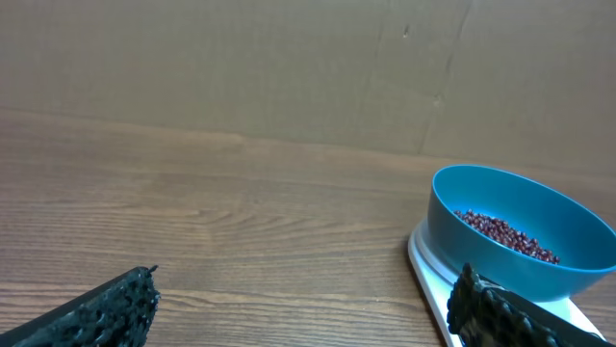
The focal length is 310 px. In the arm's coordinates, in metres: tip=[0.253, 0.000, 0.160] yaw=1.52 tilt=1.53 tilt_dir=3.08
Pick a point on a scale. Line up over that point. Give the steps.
Scale: at (427, 268)
Going straight down, the gripper lands: below the picture
Error right in the picture ≈ 0.149 m
Error up in the picture ≈ 0.170 m
Picture right, in the arm's axes = (cos(yaw), sin(yaw)) = (cos(1.52), sin(1.52)) = (0.051, 0.999)
Picture up, in the arm's axes = (-sin(yaw), cos(yaw)) = (-0.999, 0.051)
Move = error right × picture right + error up × picture up = 0.149 × (0.051, 0.999) + 0.170 × (-0.999, 0.051) = (-0.162, 0.158) m
Goal = tip + move = (0.253, 0.000) + (-0.162, 0.158) = (0.091, 0.158) m
Distance to move = √((-0.162)² + 0.158²) = 0.226 m
Lined up before the move (within 0.02 m)? 0.226 ≥ 0.02, so no
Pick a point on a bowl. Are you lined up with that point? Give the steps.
Bowl: at (500, 255)
Going straight down, the gripper lands: below the picture
Error right in the picture ≈ 0.170 m
Error up in the picture ≈ 0.122 m
Picture right, in the arm's axes = (cos(yaw), sin(yaw)) = (cos(1.52), sin(1.52)) = (0.051, 0.999)
Picture up, in the arm's axes = (-sin(yaw), cos(yaw)) = (-0.999, 0.051)
Move = error right × picture right + error up × picture up = 0.170 × (0.051, 0.999) + 0.122 × (-0.999, 0.051) = (-0.113, 0.176) m
Goal = tip + move = (0.253, 0.000) + (-0.113, 0.176) = (0.140, 0.176) m
Distance to move = √((-0.113)² + 0.176²) = 0.209 m
Lined up (within 0.02 m)? 0.209 ≥ 0.02, so no
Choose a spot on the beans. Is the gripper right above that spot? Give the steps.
Beans: at (505, 234)
Going straight down, the gripper lands: below the picture
Error right in the picture ≈ 0.230 m
Error up in the picture ≈ 0.193 m
Picture right, in the arm's axes = (cos(yaw), sin(yaw)) = (cos(1.52), sin(1.52)) = (0.051, 0.999)
Picture up, in the arm's axes = (-sin(yaw), cos(yaw)) = (-0.999, 0.051)
Move = error right × picture right + error up × picture up = 0.230 × (0.051, 0.999) + 0.193 × (-0.999, 0.051) = (-0.181, 0.240) m
Goal = tip + move = (0.253, 0.000) + (-0.181, 0.240) = (0.072, 0.240) m
Distance to move = √((-0.181)² + 0.240²) = 0.301 m
Lined up (within 0.02 m)? 0.301 ≥ 0.02, so no
